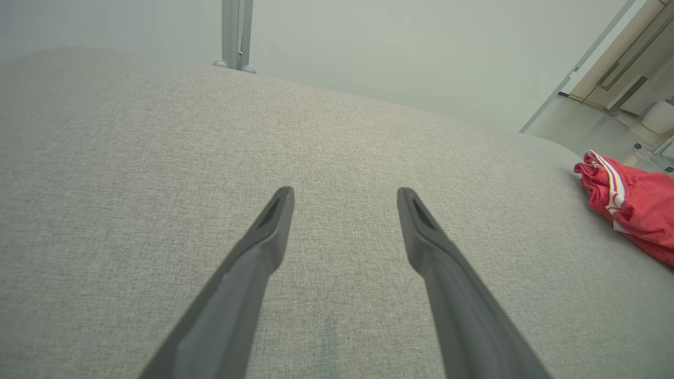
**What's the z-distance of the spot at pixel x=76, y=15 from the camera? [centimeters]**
47.0 cm

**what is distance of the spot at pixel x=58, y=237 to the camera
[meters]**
0.152 m

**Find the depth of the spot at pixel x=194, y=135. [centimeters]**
24.0 cm

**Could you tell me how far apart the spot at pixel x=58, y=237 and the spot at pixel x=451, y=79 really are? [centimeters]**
82.8 cm

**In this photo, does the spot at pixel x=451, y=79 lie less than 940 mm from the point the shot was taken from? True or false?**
true

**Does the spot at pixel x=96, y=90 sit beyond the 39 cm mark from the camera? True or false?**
false

